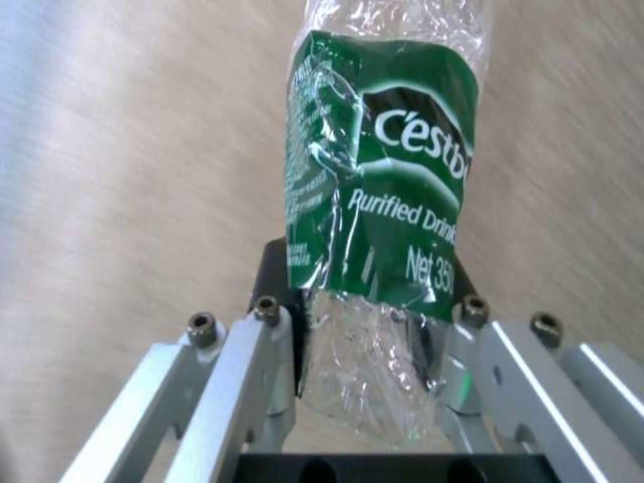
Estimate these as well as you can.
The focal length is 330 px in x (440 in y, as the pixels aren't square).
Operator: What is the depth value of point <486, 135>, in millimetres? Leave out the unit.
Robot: 179
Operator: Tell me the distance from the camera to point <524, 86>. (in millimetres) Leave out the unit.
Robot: 173
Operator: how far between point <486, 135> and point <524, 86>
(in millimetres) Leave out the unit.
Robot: 26
